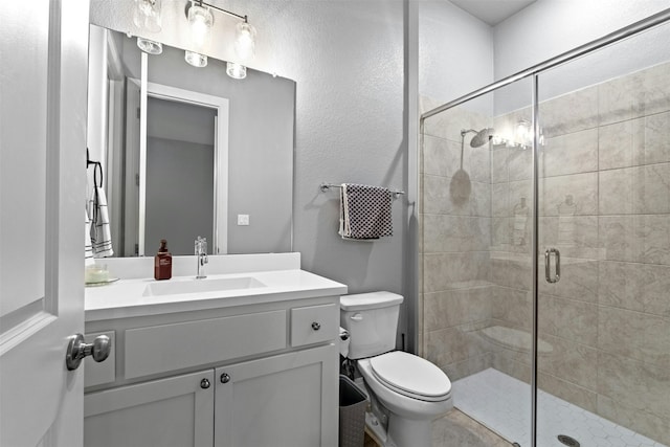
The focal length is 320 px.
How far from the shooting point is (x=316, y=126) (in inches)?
70.2

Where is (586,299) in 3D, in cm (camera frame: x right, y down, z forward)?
(137, 42, 173)

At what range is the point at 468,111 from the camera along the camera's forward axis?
2090mm

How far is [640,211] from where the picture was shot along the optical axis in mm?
1544

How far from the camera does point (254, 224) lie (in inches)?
63.1

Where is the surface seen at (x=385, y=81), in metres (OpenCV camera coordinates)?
(0.33, -0.92, 2.05)

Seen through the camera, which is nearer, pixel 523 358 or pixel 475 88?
pixel 523 358

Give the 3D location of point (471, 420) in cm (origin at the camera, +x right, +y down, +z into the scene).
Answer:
(81, 116, 188)

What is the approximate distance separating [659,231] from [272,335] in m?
1.81

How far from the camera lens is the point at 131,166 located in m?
1.34

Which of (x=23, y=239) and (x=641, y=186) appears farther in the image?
(x=641, y=186)

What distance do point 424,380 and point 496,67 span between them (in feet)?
8.12

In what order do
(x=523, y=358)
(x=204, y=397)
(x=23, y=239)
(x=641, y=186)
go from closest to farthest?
(x=23, y=239), (x=204, y=397), (x=641, y=186), (x=523, y=358)

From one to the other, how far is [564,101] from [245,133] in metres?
1.79

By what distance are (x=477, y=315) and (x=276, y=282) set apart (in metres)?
1.43

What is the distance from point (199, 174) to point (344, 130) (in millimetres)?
862

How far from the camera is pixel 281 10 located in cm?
167

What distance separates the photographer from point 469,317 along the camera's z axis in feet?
6.86

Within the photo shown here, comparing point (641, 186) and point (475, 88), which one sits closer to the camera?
point (641, 186)

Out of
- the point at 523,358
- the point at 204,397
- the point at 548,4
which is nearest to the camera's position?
the point at 204,397

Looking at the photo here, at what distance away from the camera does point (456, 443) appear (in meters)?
1.67

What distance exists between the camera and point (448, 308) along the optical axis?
2139 millimetres

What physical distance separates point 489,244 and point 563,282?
0.43 m
